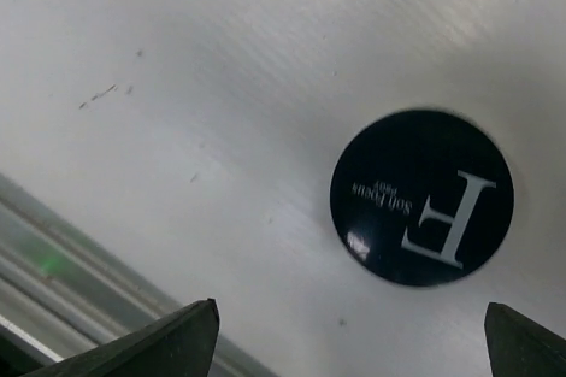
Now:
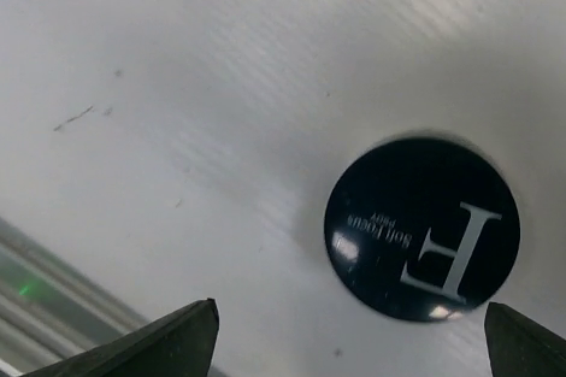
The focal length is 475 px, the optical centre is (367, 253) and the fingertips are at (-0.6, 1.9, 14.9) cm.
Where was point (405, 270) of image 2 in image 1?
[405, 236]
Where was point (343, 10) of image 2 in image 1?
out of view
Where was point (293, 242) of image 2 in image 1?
[301, 213]
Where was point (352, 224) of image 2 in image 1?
[356, 192]
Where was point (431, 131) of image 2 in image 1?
[432, 105]
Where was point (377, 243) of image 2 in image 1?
[380, 211]
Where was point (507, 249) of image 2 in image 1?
[502, 216]
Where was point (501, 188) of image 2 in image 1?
[496, 157]
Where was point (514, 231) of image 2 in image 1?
[508, 199]
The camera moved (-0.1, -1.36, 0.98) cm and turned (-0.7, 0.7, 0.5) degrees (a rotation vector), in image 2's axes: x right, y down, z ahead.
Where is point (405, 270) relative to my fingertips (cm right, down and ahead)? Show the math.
In image 1: (405, 236)
Lens distortion: small
With the camera's turn undone = (405, 236) rotated by (0.7, -0.7, -0.5) degrees = (399, 230)
Shift in y = 230 - 270 = -40 px
Pixels from centre = 230 - 253 = -23 px
Depth = (focal length · move down - pixels from centre · move ahead) / shift = (475 · (-1.36) - (-23) · 0.98) / (-40) = (-646 - (-22.54)) / (-40) = -623.46 / (-40) = 15.6 cm
Right of the camera = (x - centre x) · depth / focal length = (405 - 367) · 15.6 / 475 = 1.2 cm
Down from the camera = (y - centre y) · depth / focal length = (270 - 253) · 15.6 / 475 = 0.6 cm
From the fingertips = (right, down, depth) - fingertips = (1.2, 0.6, 15.6) - (-0.6, 1.9, 14.9) = (1.8, -1.3, 0.7) cm
Between the fingers? maybe
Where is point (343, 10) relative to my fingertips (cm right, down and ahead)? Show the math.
In image 1: out of view, so can't triangulate
Depth by eye ≈ 15.4 cm
Right of the camera = (x - centre x) · depth / focal length = (343 - 367) · 15.4 / 475 = -0.8 cm
Down from the camera = (y - centre y) · depth / focal length = (10 - 253) · 15.4 / 475 = -7.9 cm
From the fingertips = (right, down, depth) - fingertips = (-0.8, -7.9, 15.4) - (-0.6, 1.9, 14.9) = (-0.2, -9.8, 0.5) cm
Between the fingers? no
